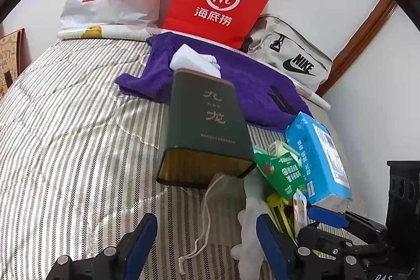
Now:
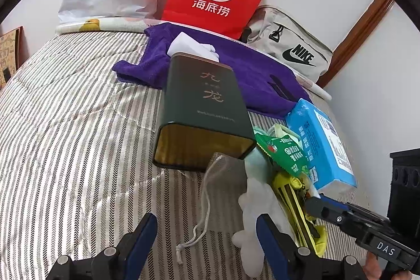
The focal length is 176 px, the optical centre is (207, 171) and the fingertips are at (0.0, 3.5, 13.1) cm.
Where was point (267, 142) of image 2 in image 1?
[265, 162]
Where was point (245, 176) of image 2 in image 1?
[244, 194]
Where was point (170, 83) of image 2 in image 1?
[173, 102]
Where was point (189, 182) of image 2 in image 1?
[191, 199]
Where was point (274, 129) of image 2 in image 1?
[274, 146]
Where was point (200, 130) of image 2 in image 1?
[203, 153]
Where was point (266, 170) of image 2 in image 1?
[264, 188]
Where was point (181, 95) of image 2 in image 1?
[184, 116]
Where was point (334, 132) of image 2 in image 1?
[331, 145]
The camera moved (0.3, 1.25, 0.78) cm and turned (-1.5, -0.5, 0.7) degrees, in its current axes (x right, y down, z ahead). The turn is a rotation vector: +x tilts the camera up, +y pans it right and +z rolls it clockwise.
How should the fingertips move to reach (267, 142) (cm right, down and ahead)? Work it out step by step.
Match in image 1: (265, 162)
Lens distortion: small
Without the rotation = (265, 162) rotated by (1.5, 0.5, -0.7) degrees = (267, 157)
Disparity in y = 157 - 142 = 15 px
Pixels from centre = 157 - 171 = -14 px
Depth = (focal length * move down - pixels from centre * move ahead) / disparity = (176 * 1.25 - (-14) * 0.78) / 15 = (220 - (-10.92)) / 15 = 230.92 / 15 = 15.4 cm
Right of the camera ~ 5.5 cm
Down from the camera ~ -2.6 cm
Offset = (right, down, depth) - fingertips = (5.5, -2.6, 15.4) - (0.0, 3.5, 13.1) = (5.5, -6.1, 2.3) cm
Between the fingers? no
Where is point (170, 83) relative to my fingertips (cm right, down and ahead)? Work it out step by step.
Match in image 1: (173, 102)
Lens distortion: too large to triangulate
Depth by eye ~ 13.5 cm
Right of the camera ~ -3.1 cm
Down from the camera ~ -7.4 cm
Offset = (right, down, depth) - fingertips = (-3.1, -7.4, 13.5) - (0.0, 3.5, 13.1) = (-3.1, -10.9, 0.4) cm
Between the fingers? no
